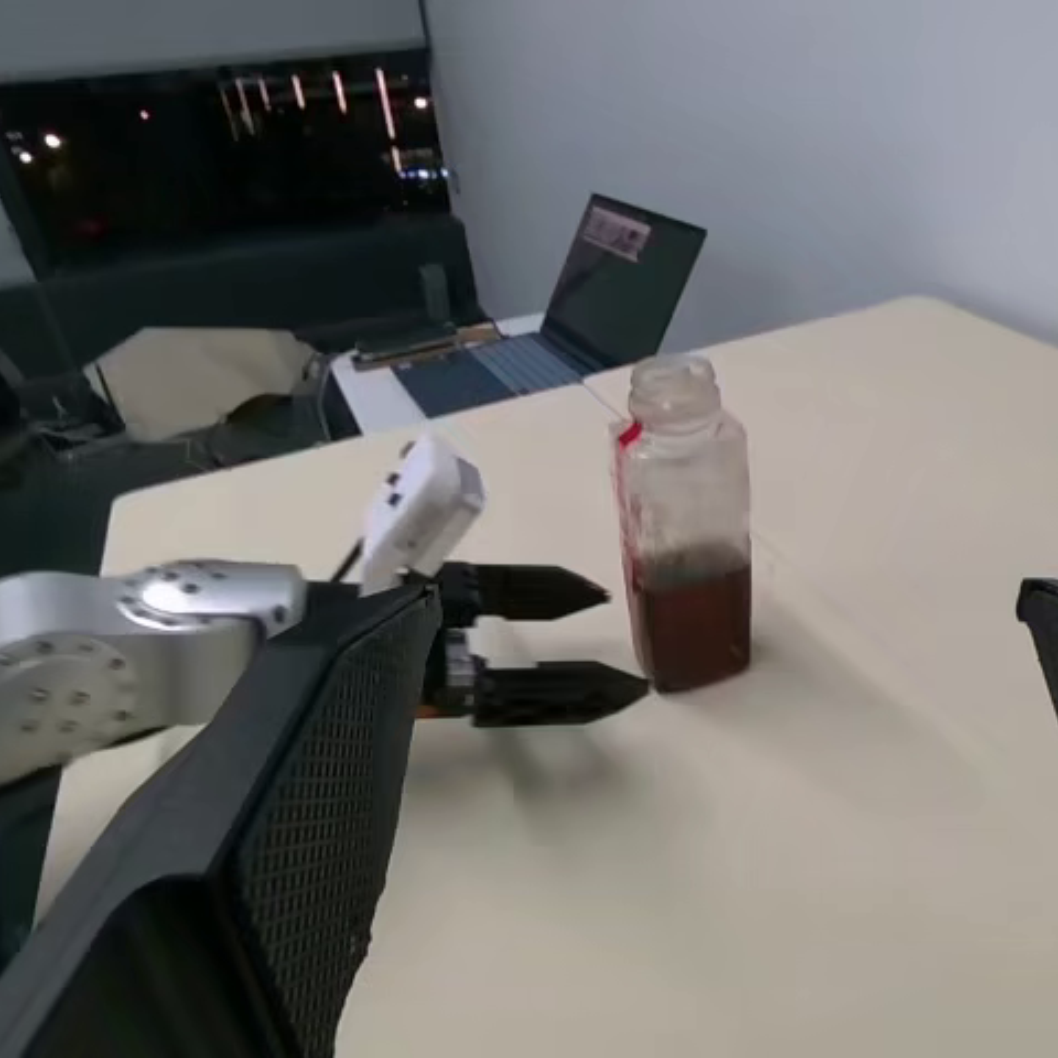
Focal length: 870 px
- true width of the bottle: 2.3 in
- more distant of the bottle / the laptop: the laptop
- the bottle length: 6.1 in
